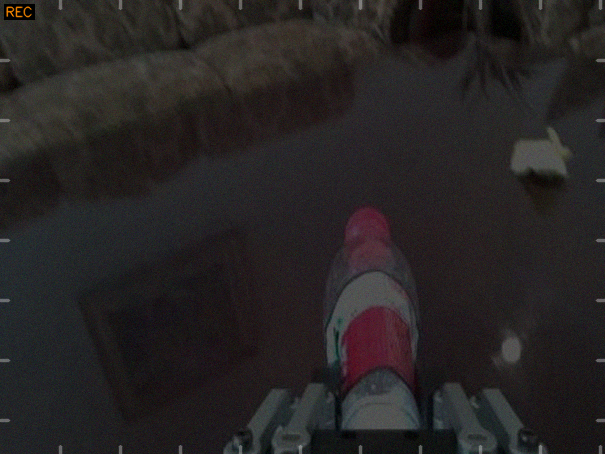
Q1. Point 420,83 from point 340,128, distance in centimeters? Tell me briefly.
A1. About 22.0 cm.

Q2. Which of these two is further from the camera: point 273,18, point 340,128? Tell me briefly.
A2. Point 273,18, by depth.

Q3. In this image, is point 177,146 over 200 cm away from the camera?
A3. No

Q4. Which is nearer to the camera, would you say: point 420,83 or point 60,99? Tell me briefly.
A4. Going with point 420,83.

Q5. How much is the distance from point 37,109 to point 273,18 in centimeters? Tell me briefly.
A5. That's roughly 87.9 cm.

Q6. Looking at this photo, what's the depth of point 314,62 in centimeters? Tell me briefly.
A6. Roughly 125.2 cm from the viewpoint.

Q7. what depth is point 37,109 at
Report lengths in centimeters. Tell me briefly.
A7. 117.3 cm.

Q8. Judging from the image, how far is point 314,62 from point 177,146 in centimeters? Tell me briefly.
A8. Roughly 63.6 cm.

